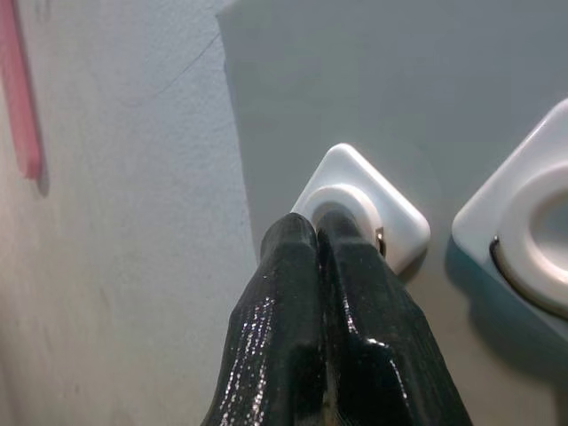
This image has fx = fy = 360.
need distance the point at <114, 125> to the point at <151, 199>
I need it in millimeters. -> Somewhere around 65 mm.
Let me know the depth of the point at <516, 51>. I need it in millimeters. -> Depth: 80 mm.
How far from the camera would you say the point at <63, 131> is in millimeters? -> I'd say 338 mm.
